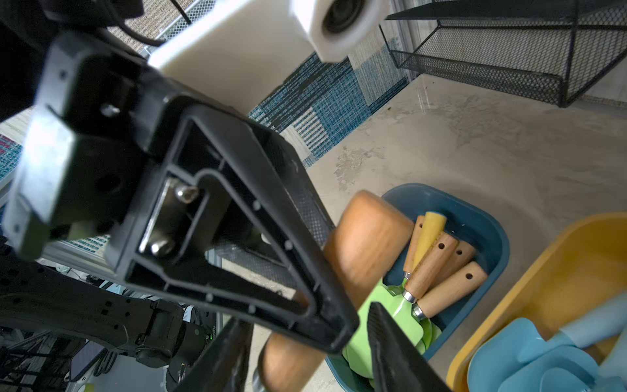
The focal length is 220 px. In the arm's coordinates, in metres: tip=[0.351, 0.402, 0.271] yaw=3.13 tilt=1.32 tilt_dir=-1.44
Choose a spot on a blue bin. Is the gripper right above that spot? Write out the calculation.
Blue bin: pixel (473, 226)
Going straight down, the gripper lands at: (311, 319)
Error right in the image ≈ 0.124 m
Error up in the image ≈ 0.142 m
Image right, in the arm's axes = (cos(yaw), sin(yaw)) = (cos(3.13), sin(3.13)) = (-1.000, 0.012)
Image up, in the arm's axes = (-sin(yaw), cos(yaw)) = (-0.012, -1.000)
Move = error right × image right + error up × image up = 0.124 × (-1.000, 0.012) + 0.142 × (-0.012, -1.000) = (-0.126, -0.141) m
New position = tip + move = (0.351, 0.402) + (-0.126, -0.141) = (0.225, 0.261) m
Distance to move = √((-0.126)² + (-0.141)²) = 0.189 m
Lined up (within 0.02 m)? 0.189 ≥ 0.02, so no
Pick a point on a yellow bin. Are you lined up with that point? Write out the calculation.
Yellow bin: pixel (562, 296)
Going straight down, the gripper lands at: (311, 319)
Error right in the image ≈ 0.170 m
Error up in the image ≈ 0.067 m
Image right, in the arm's axes = (cos(yaw), sin(yaw)) = (cos(3.13), sin(3.13)) = (-1.000, 0.012)
Image up, in the arm's axes = (-sin(yaw), cos(yaw)) = (-0.012, -1.000)
Move = error right × image right + error up × image up = 0.170 × (-1.000, 0.012) + 0.067 × (-0.012, -1.000) = (-0.171, -0.065) m
New position = tip + move = (0.351, 0.402) + (-0.171, -0.065) = (0.180, 0.337) m
Distance to move = √((-0.171)² + (-0.065)²) = 0.183 m
Lined up (within 0.02 m)? 0.183 ≥ 0.02, so no
